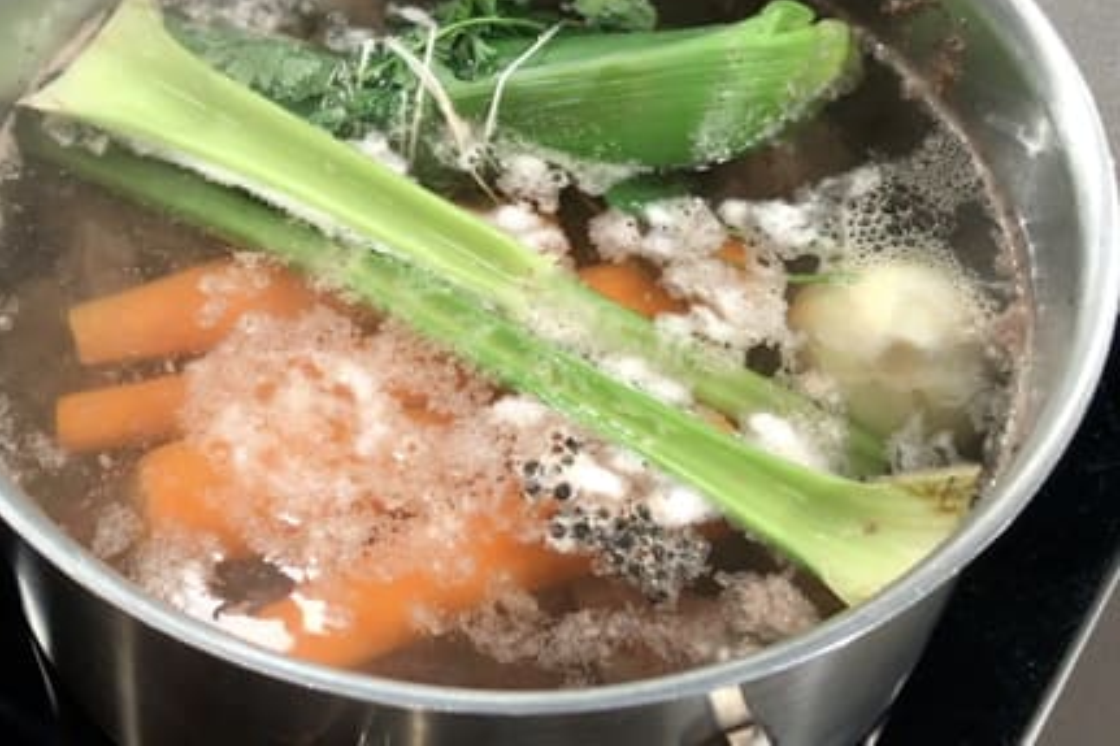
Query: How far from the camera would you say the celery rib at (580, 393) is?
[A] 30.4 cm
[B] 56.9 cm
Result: [B] 56.9 cm
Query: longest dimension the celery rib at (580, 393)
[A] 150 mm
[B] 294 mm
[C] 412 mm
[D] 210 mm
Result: [D] 210 mm
